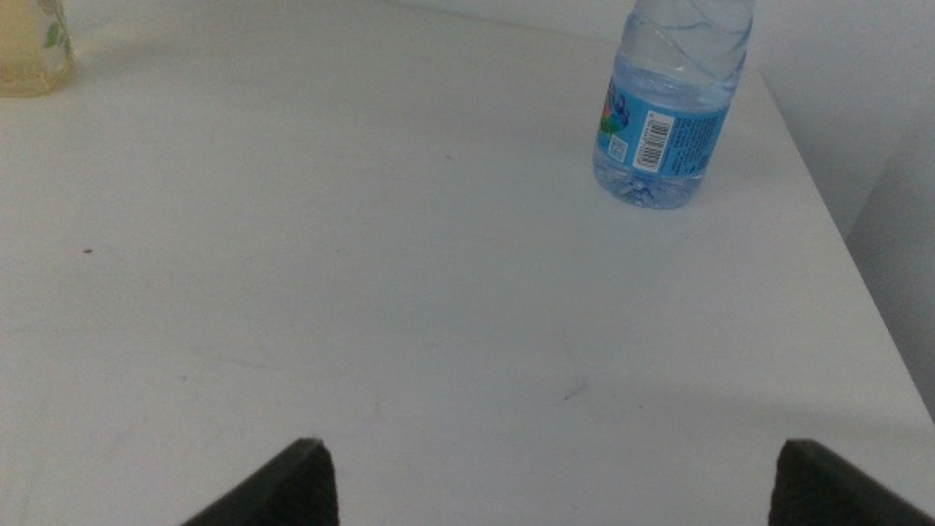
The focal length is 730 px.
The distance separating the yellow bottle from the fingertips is 417mm.
